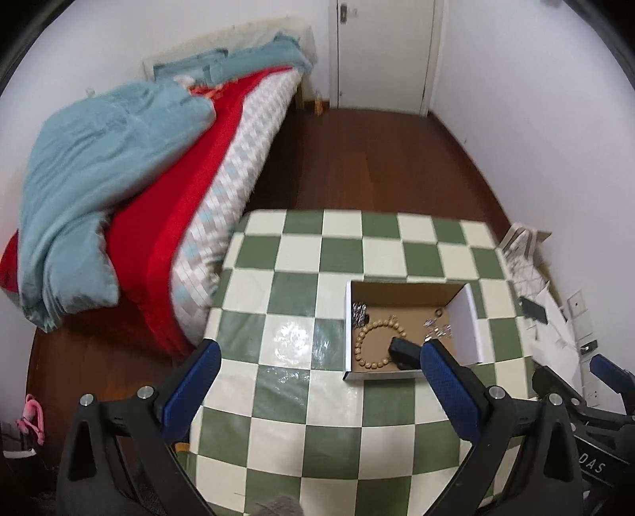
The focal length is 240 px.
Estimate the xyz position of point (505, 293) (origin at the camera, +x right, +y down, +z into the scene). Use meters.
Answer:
(0.353, 0.046, 0.361)

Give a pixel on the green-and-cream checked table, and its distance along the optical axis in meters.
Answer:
[301, 254], 0.418 meters

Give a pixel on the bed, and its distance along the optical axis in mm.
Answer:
(131, 206), 432 mm

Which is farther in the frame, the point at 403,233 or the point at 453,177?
the point at 453,177

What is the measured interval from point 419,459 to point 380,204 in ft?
3.44

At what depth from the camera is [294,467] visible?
237 mm

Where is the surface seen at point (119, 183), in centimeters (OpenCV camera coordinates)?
(-46.2, -19.8, 39.5)

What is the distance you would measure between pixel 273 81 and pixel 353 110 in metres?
1.04

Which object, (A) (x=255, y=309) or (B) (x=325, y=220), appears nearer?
(A) (x=255, y=309)

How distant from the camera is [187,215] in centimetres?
43.1

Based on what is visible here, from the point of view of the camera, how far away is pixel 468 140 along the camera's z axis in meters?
1.26

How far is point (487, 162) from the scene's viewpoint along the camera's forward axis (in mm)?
1084

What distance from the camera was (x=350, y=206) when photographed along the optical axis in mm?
1097

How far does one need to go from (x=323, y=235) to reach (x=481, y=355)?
12.81 inches

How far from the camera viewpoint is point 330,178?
121.6 cm

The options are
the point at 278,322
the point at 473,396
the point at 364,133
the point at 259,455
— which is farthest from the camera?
the point at 364,133

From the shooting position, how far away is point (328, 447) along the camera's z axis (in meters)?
0.25

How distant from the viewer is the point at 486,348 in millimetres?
311

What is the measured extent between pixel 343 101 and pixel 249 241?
2.00 meters
